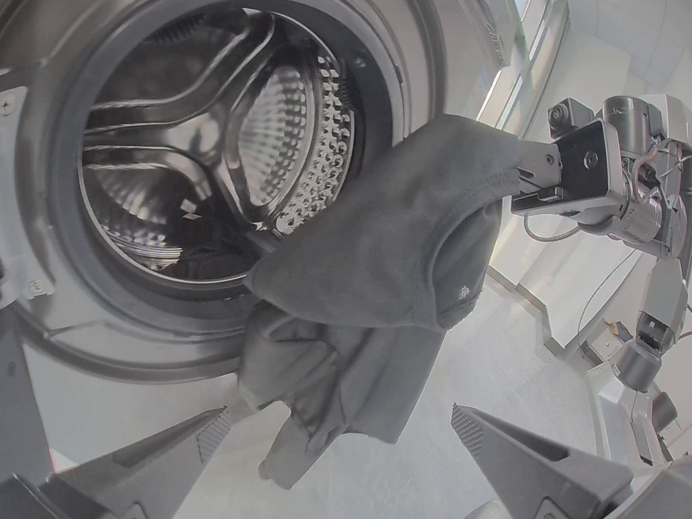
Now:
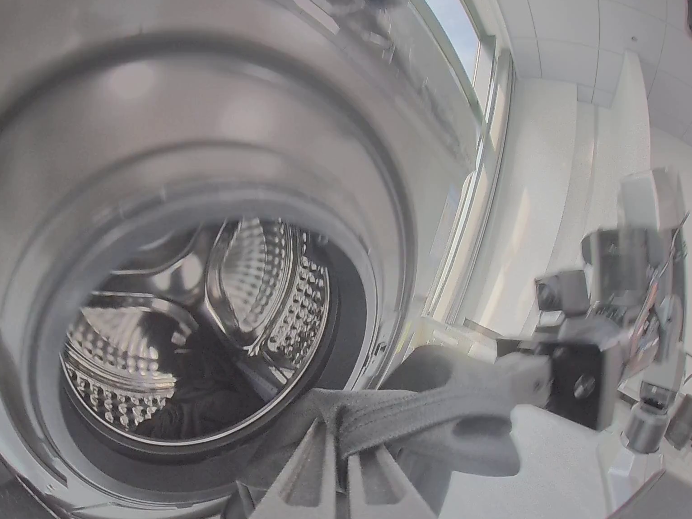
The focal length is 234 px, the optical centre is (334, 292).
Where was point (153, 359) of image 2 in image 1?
[161, 226]
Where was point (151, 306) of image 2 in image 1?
[167, 162]
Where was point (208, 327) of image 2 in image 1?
[220, 197]
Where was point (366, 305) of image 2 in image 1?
[391, 143]
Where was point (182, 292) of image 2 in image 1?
[198, 154]
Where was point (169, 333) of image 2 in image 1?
[180, 198]
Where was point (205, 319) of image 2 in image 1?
[219, 184]
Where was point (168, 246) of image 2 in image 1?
[190, 100]
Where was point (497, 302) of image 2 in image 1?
[506, 243]
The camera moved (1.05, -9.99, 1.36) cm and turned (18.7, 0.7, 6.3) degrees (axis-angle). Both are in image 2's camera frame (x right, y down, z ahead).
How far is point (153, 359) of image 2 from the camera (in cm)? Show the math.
Same point in image 1: (161, 226)
Lens distortion: too large to triangulate
Estimated depth ≈ 39.6 cm
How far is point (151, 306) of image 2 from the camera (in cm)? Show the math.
Same point in image 1: (167, 162)
Lens distortion: too large to triangulate
Estimated depth ≈ 33.7 cm
